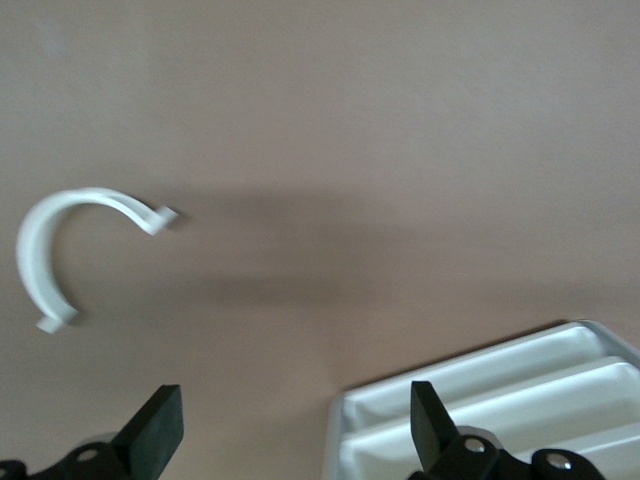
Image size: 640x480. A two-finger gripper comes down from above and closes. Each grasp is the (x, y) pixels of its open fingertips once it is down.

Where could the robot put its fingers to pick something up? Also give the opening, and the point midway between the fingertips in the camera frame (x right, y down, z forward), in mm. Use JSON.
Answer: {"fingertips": [[40, 198], [65, 223]], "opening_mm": 35, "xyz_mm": [-285, -35, 405]}

